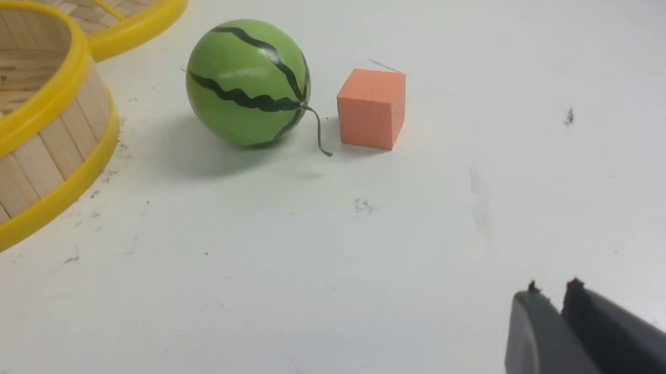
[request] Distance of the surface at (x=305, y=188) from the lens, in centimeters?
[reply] Around 35.6 cm.
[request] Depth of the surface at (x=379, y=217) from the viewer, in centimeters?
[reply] 33.3 cm.
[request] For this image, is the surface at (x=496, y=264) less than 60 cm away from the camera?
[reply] yes
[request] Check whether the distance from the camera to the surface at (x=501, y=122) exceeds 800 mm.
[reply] no
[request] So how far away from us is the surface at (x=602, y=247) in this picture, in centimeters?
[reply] Somewhere near 30.4 cm.
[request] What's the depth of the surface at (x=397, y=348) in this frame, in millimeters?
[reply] Roughly 269 mm.
